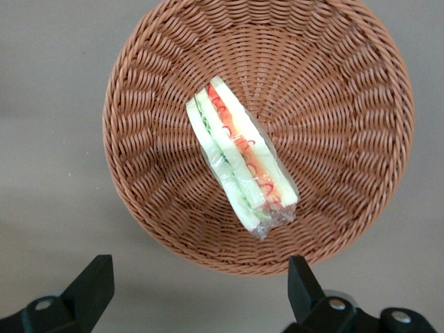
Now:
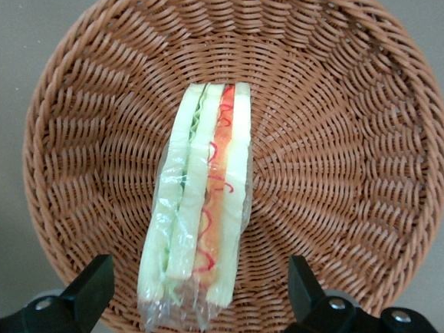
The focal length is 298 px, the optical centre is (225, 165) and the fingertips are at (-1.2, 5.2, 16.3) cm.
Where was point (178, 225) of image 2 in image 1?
[239, 181]
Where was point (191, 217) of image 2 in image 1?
[242, 171]
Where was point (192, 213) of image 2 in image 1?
[241, 169]
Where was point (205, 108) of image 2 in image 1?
[205, 110]
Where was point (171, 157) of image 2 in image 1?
[208, 152]
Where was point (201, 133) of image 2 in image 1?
[214, 126]
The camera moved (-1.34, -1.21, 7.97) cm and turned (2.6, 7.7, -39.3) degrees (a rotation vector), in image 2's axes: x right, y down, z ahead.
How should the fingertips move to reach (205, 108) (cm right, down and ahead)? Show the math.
Match in image 1: (205, 110)
Lens distortion: small
Without the rotation = (205, 110) rotated by (-2.6, -7.7, 39.3) degrees = (203, 109)
Disparity in x = 203 - 205 = -2 px, too small to triangulate
Estimated depth: about 18.1 cm
Right of the camera = (x - centre x) * depth / focal length = (205 - 225) * 18.1 / 298 = -1.2 cm
Down from the camera = (y - centre y) * depth / focal length = (108 - 165) * 18.1 / 298 = -3.5 cm
From the fingertips = (right, down, depth) - fingertips = (-1.2, -3.5, 18.1) - (-1.2, 5.2, 16.3) = (0.0, -8.7, 1.8) cm
If I closed now, would that point be between the fingertips? no
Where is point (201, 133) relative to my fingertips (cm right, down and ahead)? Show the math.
Match in image 1: (214, 126)
Lens distortion: small
Without the rotation = (214, 126) rotated by (-2.6, -7.7, 39.3) degrees = (200, 127)
Disparity in y = 127 - 133 = -6 px, too small to triangulate
Estimated depth: about 17.1 cm
Right of the camera = (x - centre x) * depth / focal length = (201 - 225) * 17.1 / 298 = -1.4 cm
Down from the camera = (y - centre y) * depth / focal length = (133 - 165) * 17.1 / 298 = -1.8 cm
From the fingertips = (right, down, depth) - fingertips = (-1.4, -1.8, 17.1) - (-1.2, 5.2, 16.3) = (-0.2, -7.0, 0.8) cm
If I closed now, would that point be between the fingertips? no
